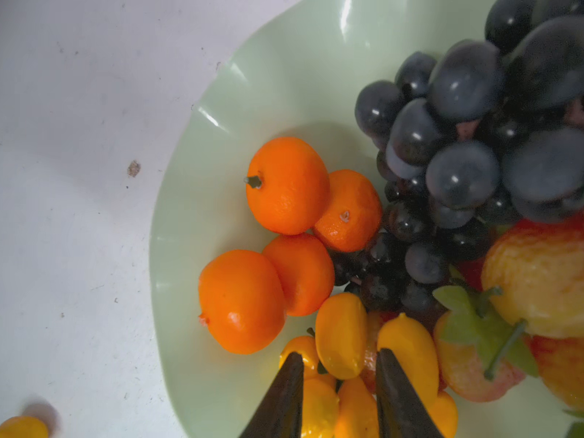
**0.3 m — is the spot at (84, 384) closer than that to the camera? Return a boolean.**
true

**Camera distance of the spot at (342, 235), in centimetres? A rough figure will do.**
12

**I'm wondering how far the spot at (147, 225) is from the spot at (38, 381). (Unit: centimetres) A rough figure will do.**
14

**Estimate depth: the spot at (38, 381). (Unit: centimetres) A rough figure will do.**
20

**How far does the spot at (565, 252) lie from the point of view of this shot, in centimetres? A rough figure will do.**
6

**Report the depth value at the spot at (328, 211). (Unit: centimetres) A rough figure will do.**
12

